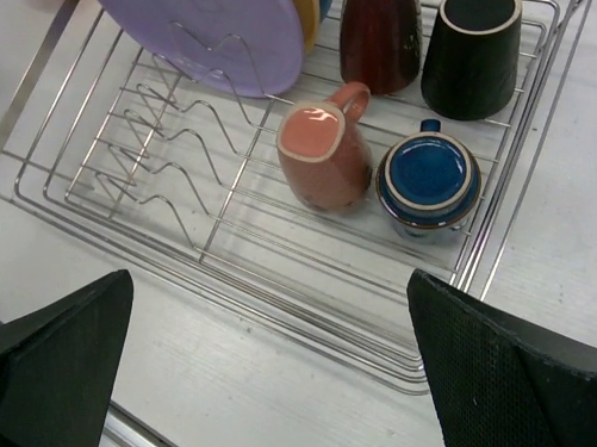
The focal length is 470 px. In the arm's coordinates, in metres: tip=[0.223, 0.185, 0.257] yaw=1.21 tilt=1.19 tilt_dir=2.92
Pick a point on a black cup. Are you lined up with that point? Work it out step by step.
Black cup: at (471, 61)
Spot straight below the gripper: (369, 317)
Error right in the image ~ 0.088 m
Error up in the image ~ 0.157 m
Image right, in the arm's axes = (cos(yaw), sin(yaw)) = (cos(1.21), sin(1.21)) = (0.353, 0.936)
Image up, in the arm's axes = (-sin(yaw), cos(yaw)) = (-0.936, 0.353)
Move = error right * image right + error up * image up = 0.088 * (0.353, 0.936) + 0.157 * (-0.936, 0.353) = (-0.116, 0.138) m
Goal = tip + move = (0.223, 0.185) + (-0.116, 0.138) = (0.107, 0.323) m
Distance to move = sqrt((-0.116)**2 + 0.138**2) = 0.180 m
Lined up (within 0.02 m)? 0.180 >= 0.02, so no
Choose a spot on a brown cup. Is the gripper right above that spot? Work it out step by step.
Brown cup: at (381, 28)
Spot straight below the gripper: (369, 317)
Error right in the image ~ 0.033 m
Error up in the image ~ 0.192 m
Image right, in the arm's axes = (cos(yaw), sin(yaw)) = (cos(1.21), sin(1.21)) = (0.353, 0.936)
Image up, in the arm's axes = (-sin(yaw), cos(yaw)) = (-0.936, 0.353)
Move = error right * image right + error up * image up = 0.033 * (0.353, 0.936) + 0.192 * (-0.936, 0.353) = (-0.168, 0.099) m
Goal = tip + move = (0.223, 0.185) + (-0.168, 0.099) = (0.055, 0.284) m
Distance to move = sqrt((-0.168)**2 + 0.099**2) = 0.195 m
Lined up (within 0.02 m)? 0.195 >= 0.02, so no
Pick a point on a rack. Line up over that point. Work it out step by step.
Rack: at (154, 167)
Spot straight below the gripper: (369, 317)
Error right in the image ~ -0.205 m
Error up in the image ~ 0.152 m
Image right, in the arm's axes = (cos(yaw), sin(yaw)) = (cos(1.21), sin(1.21)) = (0.353, 0.936)
Image up, in the arm's axes = (-sin(yaw), cos(yaw)) = (-0.936, 0.353)
Move = error right * image right + error up * image up = -0.205 * (0.353, 0.936) + 0.152 * (-0.936, 0.353) = (-0.215, -0.138) m
Goal = tip + move = (0.223, 0.185) + (-0.215, -0.138) = (0.008, 0.047) m
Distance to move = sqrt((-0.215)**2 + (-0.138)**2) = 0.255 m
Already lined up (within 0.02 m)? 0.255 >= 0.02, so no
